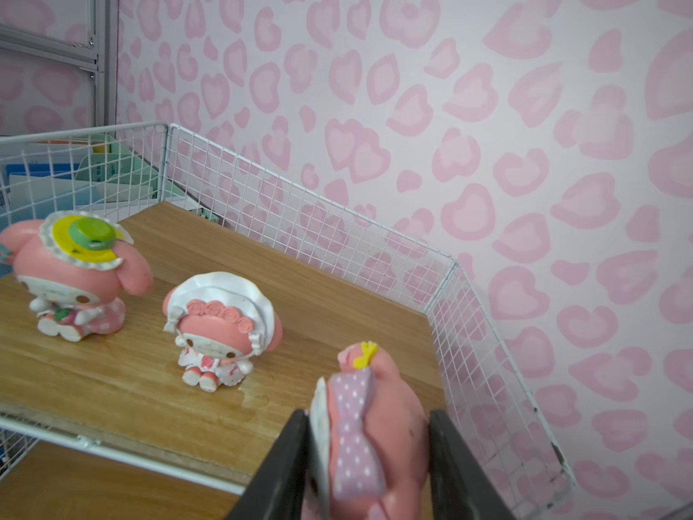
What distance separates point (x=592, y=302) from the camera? 0.336 metres
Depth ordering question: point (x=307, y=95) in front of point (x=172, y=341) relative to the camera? no
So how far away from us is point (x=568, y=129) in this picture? 0.314 metres
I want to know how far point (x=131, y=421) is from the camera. 0.141 metres
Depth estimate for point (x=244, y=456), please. 0.147 metres
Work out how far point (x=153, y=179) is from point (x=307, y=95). 0.356 metres
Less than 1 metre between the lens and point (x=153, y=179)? yes
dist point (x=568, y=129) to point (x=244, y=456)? 0.415 metres
